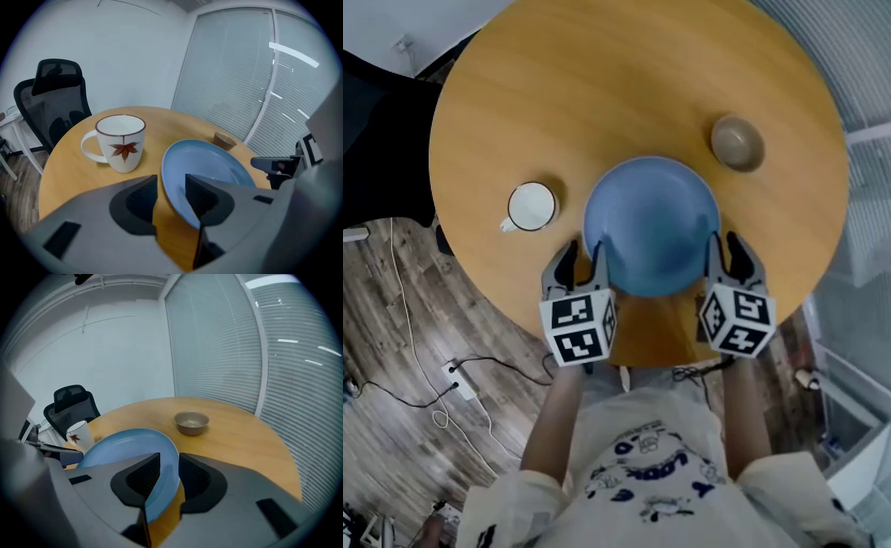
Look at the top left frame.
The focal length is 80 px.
how far away is the plate at (208,163) from the camera in this shot About 220mm
Point (153,80) — depth? About 929mm
Depth-wise, which is further back, point (201,136) or point (165,74)? Point (165,74)
what's the gap in depth from point (234,119) to point (203,96) About 195mm
